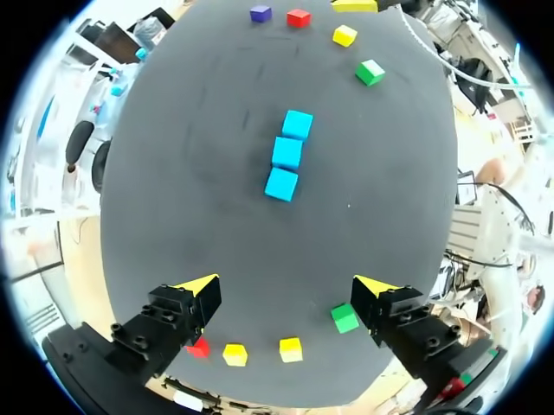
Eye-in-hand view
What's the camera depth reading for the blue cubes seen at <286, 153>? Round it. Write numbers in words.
Twenty centimetres
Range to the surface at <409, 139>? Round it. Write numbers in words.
Twenty-two centimetres
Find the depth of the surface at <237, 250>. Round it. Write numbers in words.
Twenty-four centimetres
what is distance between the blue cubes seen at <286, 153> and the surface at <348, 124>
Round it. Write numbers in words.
Eleven centimetres
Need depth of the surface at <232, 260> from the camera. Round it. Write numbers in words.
Twenty-four centimetres
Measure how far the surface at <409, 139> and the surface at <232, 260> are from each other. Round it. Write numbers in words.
Thirty-two centimetres
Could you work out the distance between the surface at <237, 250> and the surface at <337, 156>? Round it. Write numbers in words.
Eighteen centimetres
